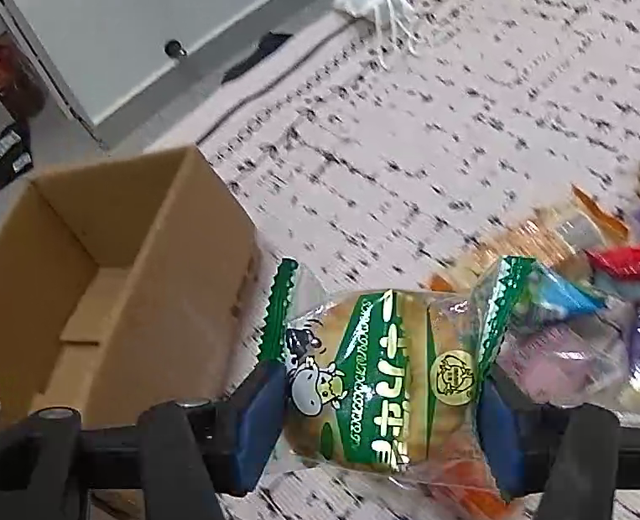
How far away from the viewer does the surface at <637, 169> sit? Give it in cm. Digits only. 30.3
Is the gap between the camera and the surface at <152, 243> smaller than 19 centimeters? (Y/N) N
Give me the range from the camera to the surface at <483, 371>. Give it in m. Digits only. 0.128
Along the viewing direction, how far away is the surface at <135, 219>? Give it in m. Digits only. 0.420
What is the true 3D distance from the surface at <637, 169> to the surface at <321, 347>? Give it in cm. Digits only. 24.3
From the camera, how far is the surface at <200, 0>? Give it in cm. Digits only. 145.5
